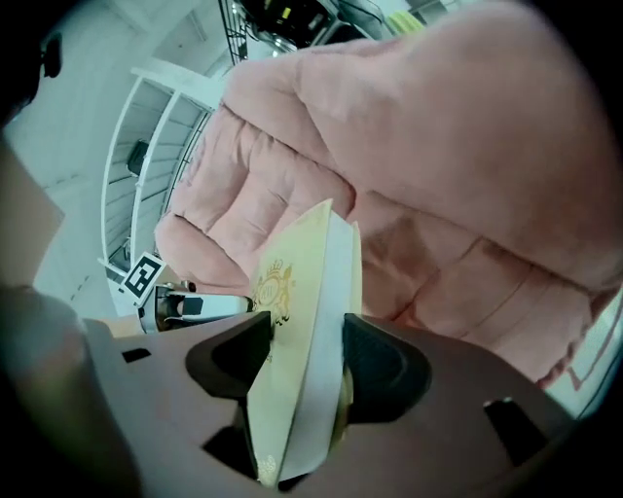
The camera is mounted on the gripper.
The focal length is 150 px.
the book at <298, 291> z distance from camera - 9.7 centimeters.
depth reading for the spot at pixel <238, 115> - 29.7 centimeters.
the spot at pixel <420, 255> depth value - 16.8 centimeters.
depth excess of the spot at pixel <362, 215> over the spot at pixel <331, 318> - 16.9 centimeters.
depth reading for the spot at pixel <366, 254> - 23.7 centimeters.
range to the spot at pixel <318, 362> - 7.2 centimeters.
